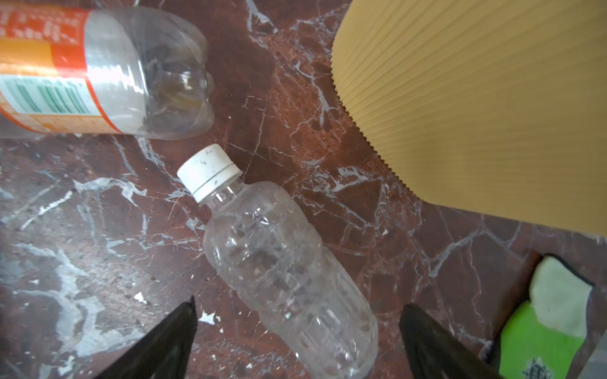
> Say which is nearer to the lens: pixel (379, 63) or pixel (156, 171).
Pixel (379, 63)
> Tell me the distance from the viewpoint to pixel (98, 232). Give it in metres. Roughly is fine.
Around 0.15 m
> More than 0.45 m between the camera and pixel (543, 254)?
Nope
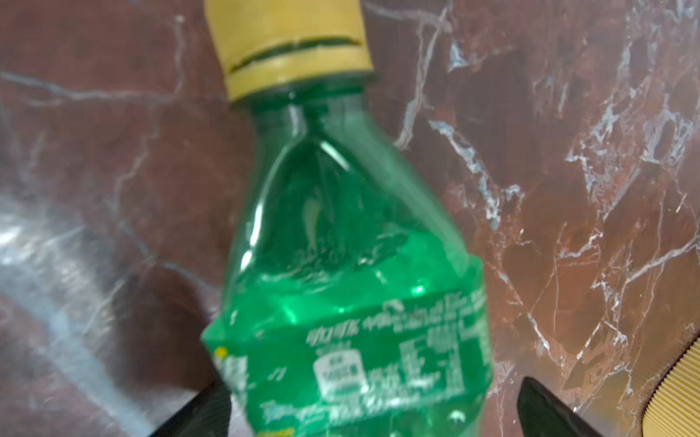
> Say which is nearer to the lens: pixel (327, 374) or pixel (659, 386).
Pixel (327, 374)
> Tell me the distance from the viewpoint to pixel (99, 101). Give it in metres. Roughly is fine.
Around 0.07 m
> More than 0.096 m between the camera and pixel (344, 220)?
Nope
